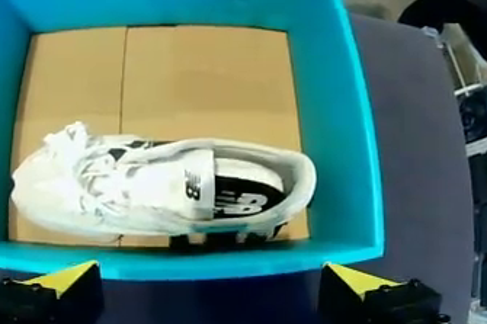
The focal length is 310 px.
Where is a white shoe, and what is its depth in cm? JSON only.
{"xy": [163, 188], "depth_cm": 22.6}
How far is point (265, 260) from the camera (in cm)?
19.3
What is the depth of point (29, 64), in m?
0.341
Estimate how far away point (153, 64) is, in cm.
35.5
